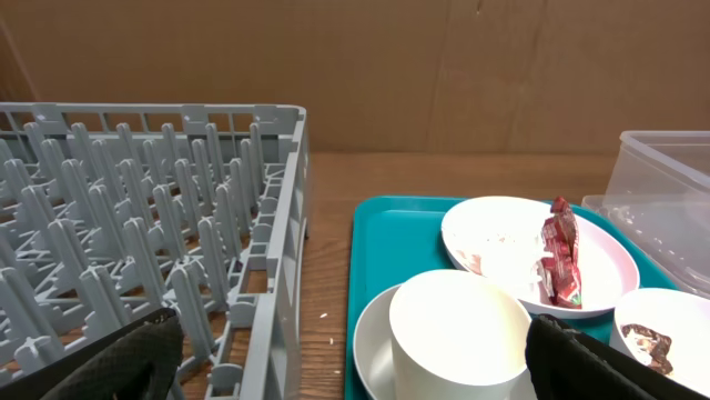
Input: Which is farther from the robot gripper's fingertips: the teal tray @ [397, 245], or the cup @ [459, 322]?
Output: the teal tray
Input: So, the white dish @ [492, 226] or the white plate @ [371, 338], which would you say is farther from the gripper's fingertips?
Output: the white dish
